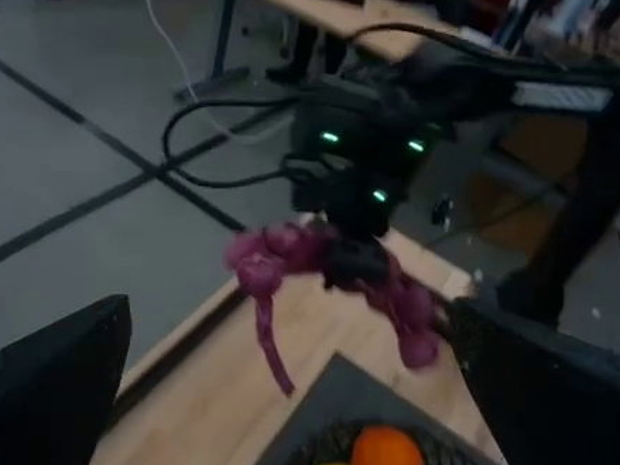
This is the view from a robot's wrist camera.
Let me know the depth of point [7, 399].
around 0.06m

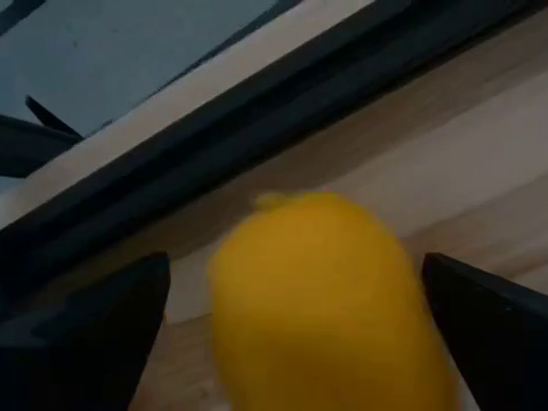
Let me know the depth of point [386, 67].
around 0.10m

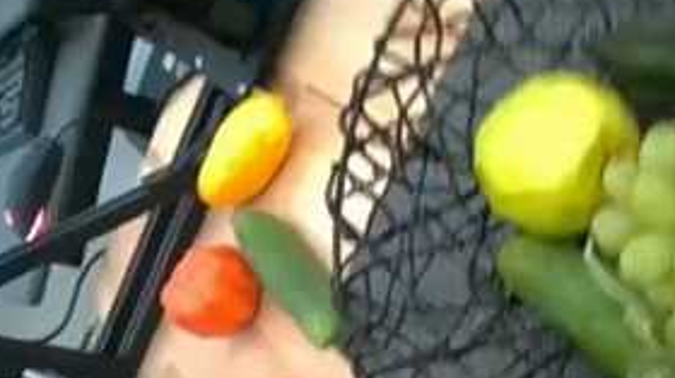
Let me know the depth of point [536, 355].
around 0.40m

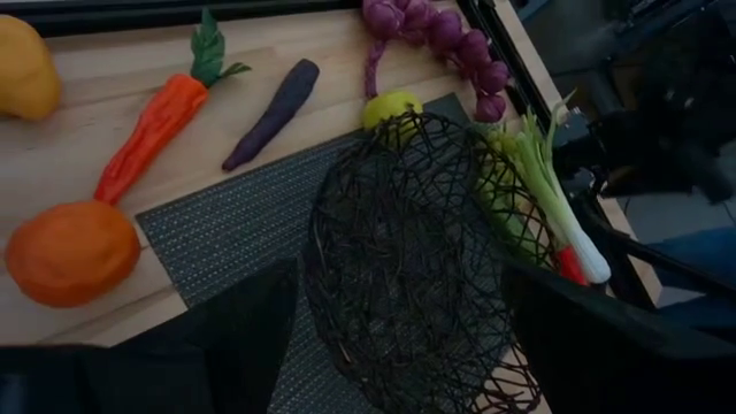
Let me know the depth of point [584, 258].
around 0.62m

